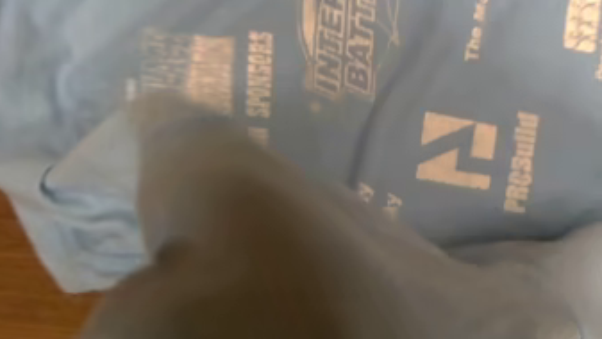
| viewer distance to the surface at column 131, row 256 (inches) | 12.5 |
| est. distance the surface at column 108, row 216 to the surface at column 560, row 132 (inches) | 9.8 |
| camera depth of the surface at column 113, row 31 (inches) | 12.7 |
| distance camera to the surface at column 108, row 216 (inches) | 12.2 |
